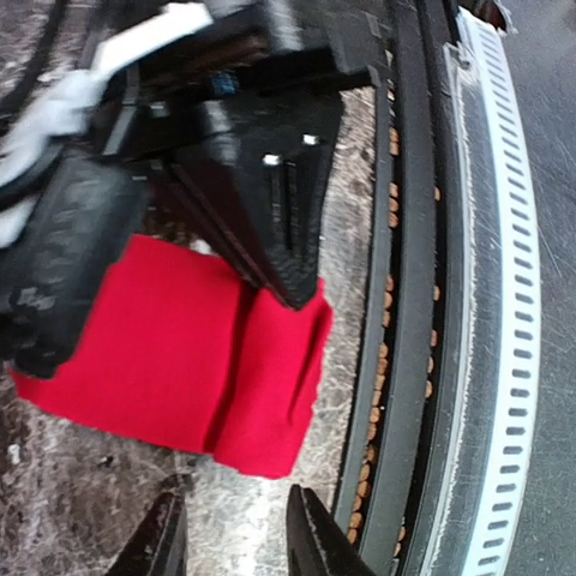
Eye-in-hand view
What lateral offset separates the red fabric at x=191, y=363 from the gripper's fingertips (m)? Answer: Roughly 0.016 m left for the red fabric at x=191, y=363.
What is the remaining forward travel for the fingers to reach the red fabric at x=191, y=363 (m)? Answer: Around 0.071 m to go.
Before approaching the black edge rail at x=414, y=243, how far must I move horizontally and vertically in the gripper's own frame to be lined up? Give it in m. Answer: To center the black edge rail at x=414, y=243 on the tool axis, the gripper moves 0.093 m right and 0.027 m up.
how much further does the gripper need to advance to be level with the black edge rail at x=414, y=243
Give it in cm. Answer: 12.5 cm or so.
